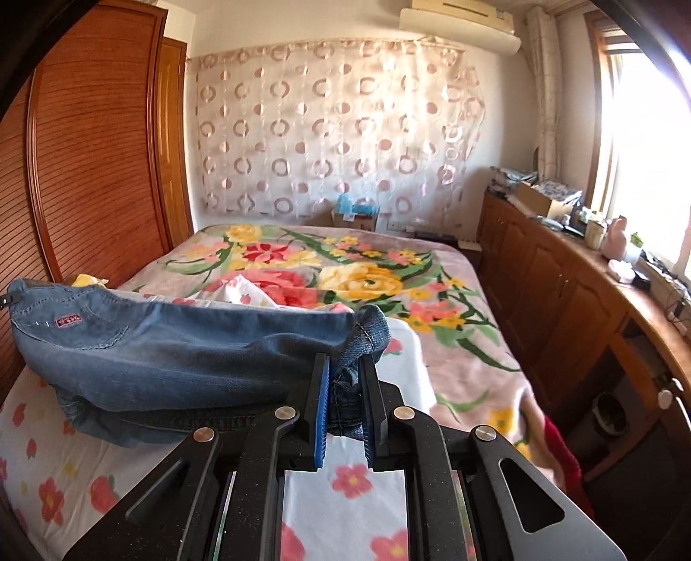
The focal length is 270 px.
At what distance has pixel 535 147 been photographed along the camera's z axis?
1.443 metres

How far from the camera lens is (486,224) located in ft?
5.632

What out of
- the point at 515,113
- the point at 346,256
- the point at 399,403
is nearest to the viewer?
the point at 399,403

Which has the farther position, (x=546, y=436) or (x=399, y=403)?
(x=546, y=436)

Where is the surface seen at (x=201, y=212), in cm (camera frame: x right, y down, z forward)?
(-118.8, -71.2, 201.7)

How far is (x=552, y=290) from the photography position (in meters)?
1.010

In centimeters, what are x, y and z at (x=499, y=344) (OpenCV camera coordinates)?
(44.8, 13.4, 67.2)

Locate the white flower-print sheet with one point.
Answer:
(56, 474)

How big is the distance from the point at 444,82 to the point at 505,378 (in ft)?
6.124

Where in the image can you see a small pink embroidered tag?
[68,320]

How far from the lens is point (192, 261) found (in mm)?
938

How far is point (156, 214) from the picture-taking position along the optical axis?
41.84 inches

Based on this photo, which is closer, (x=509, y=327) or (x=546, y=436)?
(x=546, y=436)

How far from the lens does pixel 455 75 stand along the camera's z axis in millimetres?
1290

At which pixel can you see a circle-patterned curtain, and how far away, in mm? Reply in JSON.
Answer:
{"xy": [337, 129], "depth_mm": 1632}

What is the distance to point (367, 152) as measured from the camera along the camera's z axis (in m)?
1.710

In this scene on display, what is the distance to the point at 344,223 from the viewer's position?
1802mm

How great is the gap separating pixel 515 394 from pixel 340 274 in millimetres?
683

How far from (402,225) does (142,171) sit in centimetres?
169.4

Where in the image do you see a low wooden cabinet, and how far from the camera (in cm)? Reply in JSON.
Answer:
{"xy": [552, 281], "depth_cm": 101.1}

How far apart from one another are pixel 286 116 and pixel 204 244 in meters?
1.179

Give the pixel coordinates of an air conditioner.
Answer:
(462, 26)
